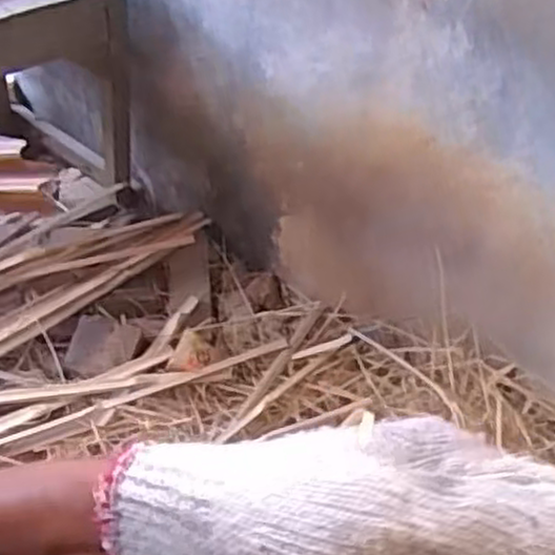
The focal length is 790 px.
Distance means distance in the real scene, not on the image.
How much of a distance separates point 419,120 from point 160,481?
817 mm

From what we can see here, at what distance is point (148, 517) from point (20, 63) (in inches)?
40.02

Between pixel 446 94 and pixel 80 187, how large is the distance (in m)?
0.87

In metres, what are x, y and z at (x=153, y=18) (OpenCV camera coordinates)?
(-0.199, -0.407, 1.273)

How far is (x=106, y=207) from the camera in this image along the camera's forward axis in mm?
1427

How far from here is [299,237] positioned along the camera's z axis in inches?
50.01

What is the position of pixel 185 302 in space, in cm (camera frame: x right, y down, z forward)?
(-15.2, 4.1, 128.3)

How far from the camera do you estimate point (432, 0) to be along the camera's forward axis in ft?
2.98

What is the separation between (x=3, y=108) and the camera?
1683 mm

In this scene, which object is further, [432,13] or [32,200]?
[32,200]

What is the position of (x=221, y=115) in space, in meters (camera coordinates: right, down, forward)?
(-0.093, -0.256, 1.284)

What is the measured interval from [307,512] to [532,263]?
80.0 centimetres

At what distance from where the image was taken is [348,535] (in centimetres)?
20.7

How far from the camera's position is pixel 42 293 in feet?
4.12

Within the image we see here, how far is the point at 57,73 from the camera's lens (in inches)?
63.72

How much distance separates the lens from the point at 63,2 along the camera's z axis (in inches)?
45.93

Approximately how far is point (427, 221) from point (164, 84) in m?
0.54

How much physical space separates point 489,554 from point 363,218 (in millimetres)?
971

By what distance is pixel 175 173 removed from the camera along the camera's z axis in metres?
1.43
